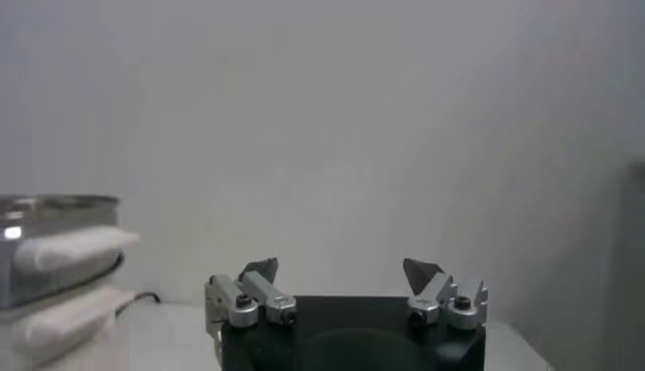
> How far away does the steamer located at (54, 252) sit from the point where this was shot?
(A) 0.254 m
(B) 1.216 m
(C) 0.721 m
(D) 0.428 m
A
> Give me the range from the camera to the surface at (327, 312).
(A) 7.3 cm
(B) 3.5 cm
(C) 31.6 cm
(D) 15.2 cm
D
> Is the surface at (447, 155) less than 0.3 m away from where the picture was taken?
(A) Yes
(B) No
B
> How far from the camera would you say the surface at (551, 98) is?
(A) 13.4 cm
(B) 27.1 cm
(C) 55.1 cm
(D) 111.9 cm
C
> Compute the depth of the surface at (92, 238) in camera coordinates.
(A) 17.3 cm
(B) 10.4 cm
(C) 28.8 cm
C
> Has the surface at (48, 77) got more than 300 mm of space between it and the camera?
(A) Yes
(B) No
A
